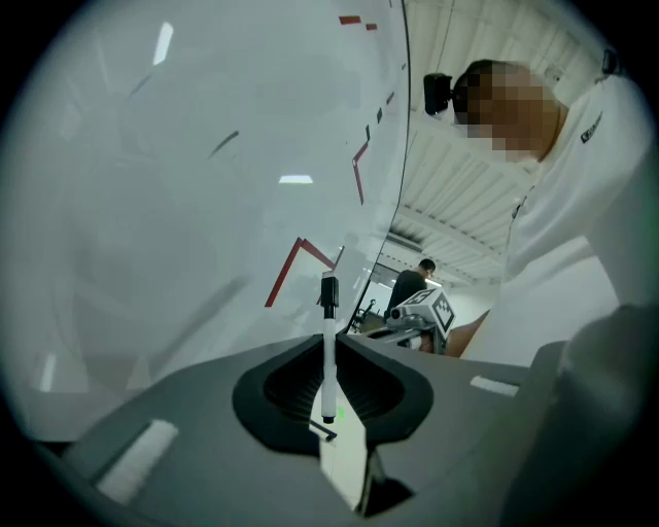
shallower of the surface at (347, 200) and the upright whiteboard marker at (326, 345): the upright whiteboard marker at (326, 345)
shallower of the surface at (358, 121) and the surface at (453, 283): the surface at (358, 121)
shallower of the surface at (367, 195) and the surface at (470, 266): the surface at (367, 195)
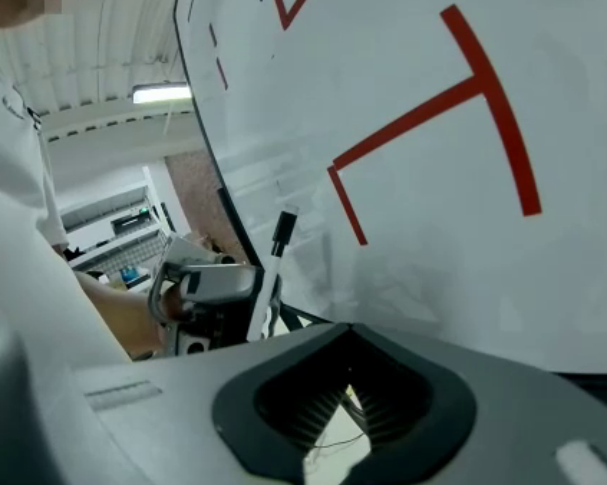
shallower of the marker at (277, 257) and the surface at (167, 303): the marker at (277, 257)
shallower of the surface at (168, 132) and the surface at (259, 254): the surface at (259, 254)
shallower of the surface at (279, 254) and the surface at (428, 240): the surface at (428, 240)
